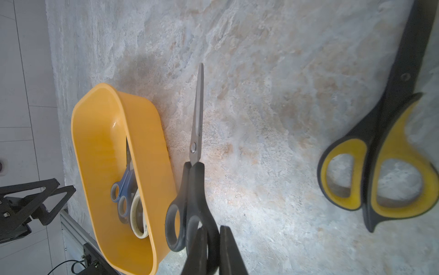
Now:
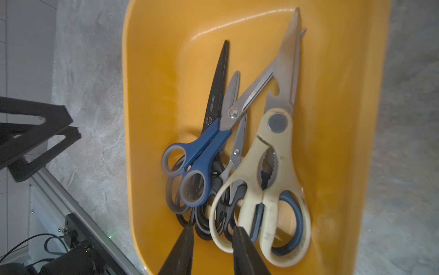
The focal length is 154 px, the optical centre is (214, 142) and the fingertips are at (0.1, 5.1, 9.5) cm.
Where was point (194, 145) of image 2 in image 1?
[120, 182]
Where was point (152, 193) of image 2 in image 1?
[108, 214]
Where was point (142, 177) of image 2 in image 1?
[99, 206]
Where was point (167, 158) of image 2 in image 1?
[114, 191]
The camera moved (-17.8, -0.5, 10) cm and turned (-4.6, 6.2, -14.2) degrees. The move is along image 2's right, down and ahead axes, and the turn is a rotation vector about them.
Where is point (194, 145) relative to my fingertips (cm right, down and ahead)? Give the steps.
Match in image 1: (120, 182)
Lens distortion: small
Corrected for the turn = (120, 182) rotated by (4.6, -6.2, 14.2) degrees = (91, 144)
Parallax in x = 91 - 194 = -103 px
Pixels from centre = 91 - 214 = -123 px
Depth = (focal length × move right - pixels from centre × move ahead) / parallax = (154 × (-17.8) - (-123) × 10) / (-103) = (-2741.2 - (-1230)) / (-103) = -1511.2 / (-103) = 14.7 cm
Right of the camera = (x - centre x) × depth / focal length = (194 - 214) × 14.7 / 154 = -1.9 cm
Down from the camera = (y - centre y) × depth / focal length = (145 - 142) × 14.7 / 154 = 0.3 cm
From the fingertips = (right, down, depth) - fingertips = (-1.9, 0.3, 14.7) - (0.1, 5.1, 9.5) = (-2.0, -4.8, 5.2) cm
Between the fingers? no
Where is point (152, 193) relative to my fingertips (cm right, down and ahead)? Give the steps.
Match in image 1: (108, 214)
Lens distortion: small
Corrected for the turn = (108, 214) rotated by (4.6, -6.2, 14.2) degrees = (71, 174)
Parallax in x = 71 - 152 = -81 px
Pixels from centre = 71 - 214 = -143 px
Depth = (focal length × move right - pixels from centre × move ahead) / parallax = (154 × (-17.8) - (-143) × 10) / (-81) = (-2741.2 - (-1430)) / (-81) = -1311.2 / (-81) = 16.2 cm
Right of the camera ≈ -6.5 cm
Down from the camera ≈ 4.9 cm
From the fingertips = (right, down, depth) - fingertips = (-6.5, 4.9, 16.2) - (0.1, 5.1, 9.5) = (-6.6, -0.2, 6.7) cm
Between the fingers? no
